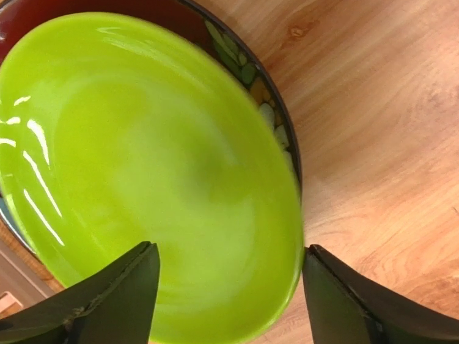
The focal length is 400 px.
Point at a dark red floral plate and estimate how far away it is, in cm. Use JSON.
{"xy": [36, 3], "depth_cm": 14.0}
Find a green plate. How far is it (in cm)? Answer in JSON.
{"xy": [137, 156], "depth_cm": 17.1}
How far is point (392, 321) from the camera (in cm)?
7.5
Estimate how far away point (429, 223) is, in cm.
16.7
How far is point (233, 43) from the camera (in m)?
0.133
